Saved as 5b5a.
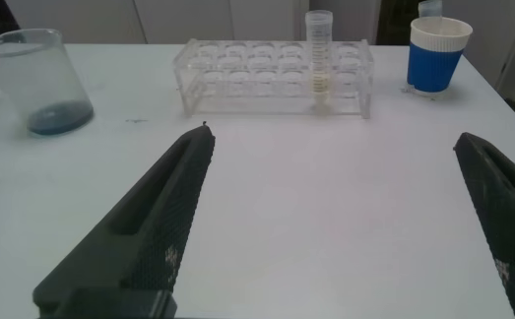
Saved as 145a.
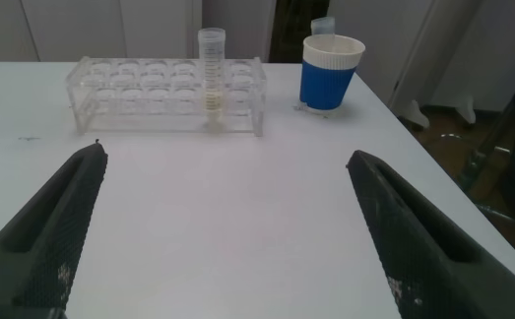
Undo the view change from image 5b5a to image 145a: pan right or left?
left
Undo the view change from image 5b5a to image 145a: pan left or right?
left
